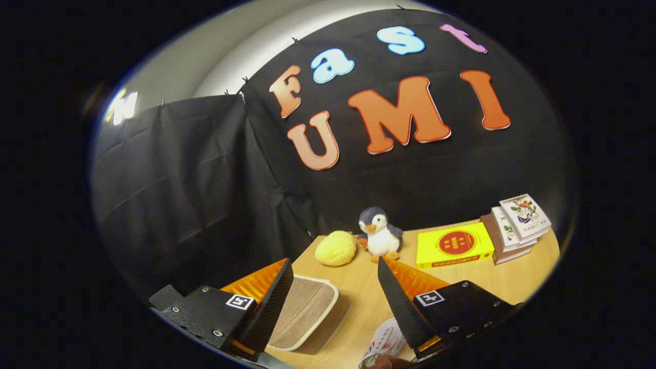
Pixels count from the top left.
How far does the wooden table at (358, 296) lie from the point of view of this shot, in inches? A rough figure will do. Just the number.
17
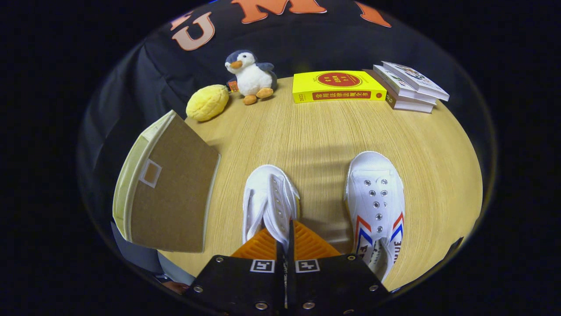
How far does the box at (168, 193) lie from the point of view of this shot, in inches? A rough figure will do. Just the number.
6
